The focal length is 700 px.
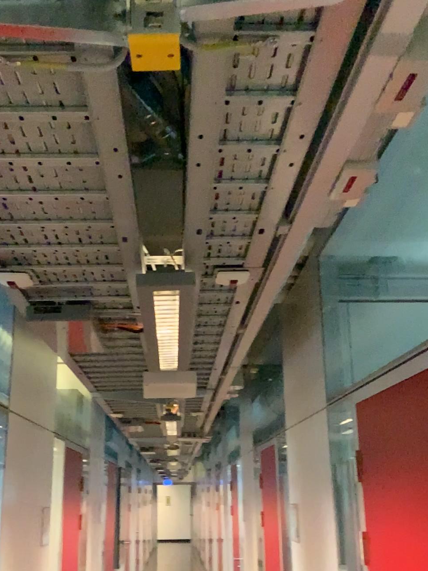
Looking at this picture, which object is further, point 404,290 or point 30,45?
point 404,290

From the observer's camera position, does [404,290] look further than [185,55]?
Yes

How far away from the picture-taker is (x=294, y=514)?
4.02m

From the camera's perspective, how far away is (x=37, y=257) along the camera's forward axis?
1705 mm

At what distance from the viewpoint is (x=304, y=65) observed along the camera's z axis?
3.26 ft

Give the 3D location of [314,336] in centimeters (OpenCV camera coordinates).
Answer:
(51, 26, 361)

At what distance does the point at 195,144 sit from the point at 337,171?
0.27m

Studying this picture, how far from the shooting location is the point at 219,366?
3.14m

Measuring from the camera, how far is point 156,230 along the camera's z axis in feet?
11.8

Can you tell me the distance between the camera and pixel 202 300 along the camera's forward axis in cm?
220

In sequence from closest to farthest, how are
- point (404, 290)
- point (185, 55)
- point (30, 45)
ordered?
point (30, 45), point (185, 55), point (404, 290)

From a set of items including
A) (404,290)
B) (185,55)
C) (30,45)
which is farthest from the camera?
(404,290)

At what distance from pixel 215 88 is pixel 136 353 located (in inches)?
77.6

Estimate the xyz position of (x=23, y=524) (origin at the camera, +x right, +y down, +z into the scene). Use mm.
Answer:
(-927, 1167, 3391)

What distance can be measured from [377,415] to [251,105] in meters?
1.74

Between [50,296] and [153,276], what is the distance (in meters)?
0.38

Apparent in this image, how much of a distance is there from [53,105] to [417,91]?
0.54m

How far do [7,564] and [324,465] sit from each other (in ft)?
5.15

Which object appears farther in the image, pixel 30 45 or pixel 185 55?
pixel 185 55

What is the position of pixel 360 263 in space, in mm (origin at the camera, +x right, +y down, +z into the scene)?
(830, -123, 3997)

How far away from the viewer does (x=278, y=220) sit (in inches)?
60.1

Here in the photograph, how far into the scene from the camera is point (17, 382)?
3.39 metres

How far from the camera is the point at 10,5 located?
0.82 meters
